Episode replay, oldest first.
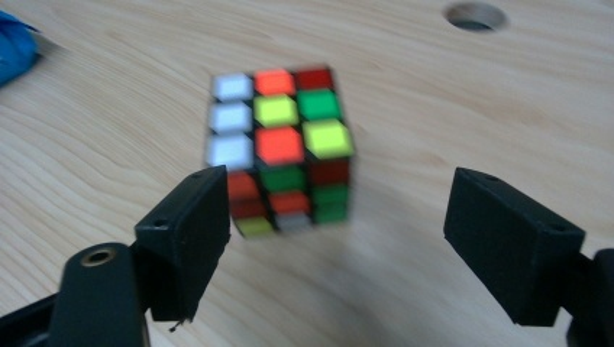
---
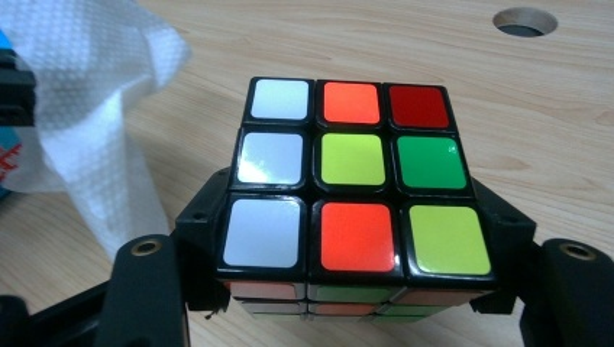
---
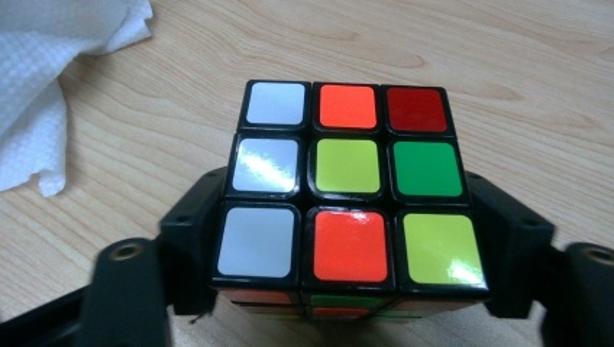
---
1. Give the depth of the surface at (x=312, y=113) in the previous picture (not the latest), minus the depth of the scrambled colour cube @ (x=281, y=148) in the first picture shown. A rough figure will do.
-0.04 meters.
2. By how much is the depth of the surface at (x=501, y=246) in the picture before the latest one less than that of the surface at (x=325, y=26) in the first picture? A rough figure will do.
0.21 meters.
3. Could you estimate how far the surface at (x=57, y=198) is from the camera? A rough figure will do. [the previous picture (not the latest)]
Approximately 0.23 meters.
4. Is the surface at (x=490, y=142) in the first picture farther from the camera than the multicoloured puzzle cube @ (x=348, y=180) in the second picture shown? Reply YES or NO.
YES.
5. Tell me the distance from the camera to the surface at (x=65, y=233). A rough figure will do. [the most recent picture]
Approximately 0.12 meters.
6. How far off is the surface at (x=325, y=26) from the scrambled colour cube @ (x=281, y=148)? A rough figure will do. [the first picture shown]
Approximately 0.19 meters.
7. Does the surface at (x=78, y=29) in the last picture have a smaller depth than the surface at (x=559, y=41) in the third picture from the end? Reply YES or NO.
YES.
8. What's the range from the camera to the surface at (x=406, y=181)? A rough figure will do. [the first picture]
Approximately 0.17 meters.
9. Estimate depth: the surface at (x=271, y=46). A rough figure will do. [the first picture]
Approximately 0.25 meters.
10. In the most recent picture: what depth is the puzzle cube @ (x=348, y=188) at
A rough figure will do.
Approximately 0.06 meters.
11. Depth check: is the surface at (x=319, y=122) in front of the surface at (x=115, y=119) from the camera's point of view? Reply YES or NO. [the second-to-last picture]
YES.
